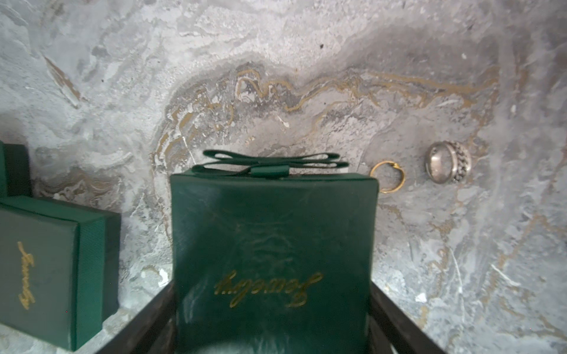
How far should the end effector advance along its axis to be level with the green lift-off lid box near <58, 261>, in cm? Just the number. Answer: 2.9
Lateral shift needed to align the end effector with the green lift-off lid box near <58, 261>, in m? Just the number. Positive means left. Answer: 0.142
